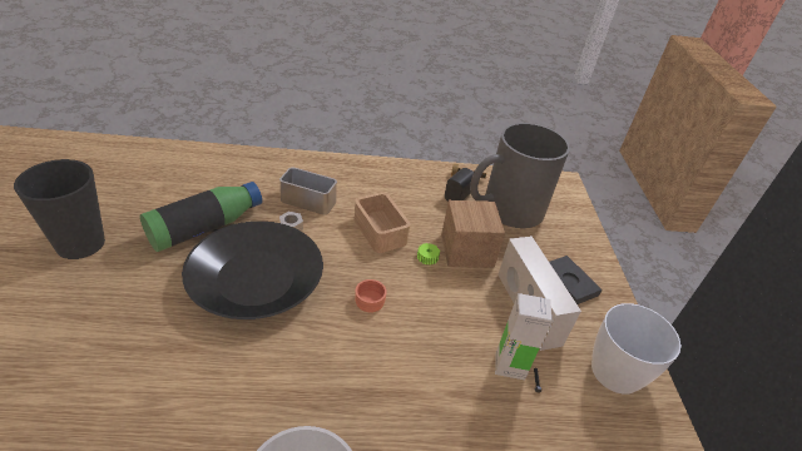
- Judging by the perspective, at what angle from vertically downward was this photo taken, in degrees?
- 49°
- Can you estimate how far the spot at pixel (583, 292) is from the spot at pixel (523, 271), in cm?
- 9.0 centimetres
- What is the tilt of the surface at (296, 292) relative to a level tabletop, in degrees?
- 31°
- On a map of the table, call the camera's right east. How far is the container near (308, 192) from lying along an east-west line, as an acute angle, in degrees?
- 18°
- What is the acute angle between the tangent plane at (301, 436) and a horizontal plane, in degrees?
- 68°
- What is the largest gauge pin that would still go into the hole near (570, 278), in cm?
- 2.0 centimetres
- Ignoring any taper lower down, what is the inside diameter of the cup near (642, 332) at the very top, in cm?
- 6.6 centimetres
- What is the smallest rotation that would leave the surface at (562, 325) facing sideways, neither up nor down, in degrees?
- 0°
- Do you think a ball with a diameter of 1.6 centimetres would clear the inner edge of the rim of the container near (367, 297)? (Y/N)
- Y
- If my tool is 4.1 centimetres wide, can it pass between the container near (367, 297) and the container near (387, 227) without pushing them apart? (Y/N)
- Y
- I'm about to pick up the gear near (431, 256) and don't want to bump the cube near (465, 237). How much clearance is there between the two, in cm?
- 0.9 centimetres
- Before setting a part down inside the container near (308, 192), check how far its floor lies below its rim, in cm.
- 3.1 centimetres
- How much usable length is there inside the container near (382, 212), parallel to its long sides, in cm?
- 6.3 centimetres
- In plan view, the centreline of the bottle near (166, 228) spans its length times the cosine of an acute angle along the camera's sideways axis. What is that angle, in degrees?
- 41°
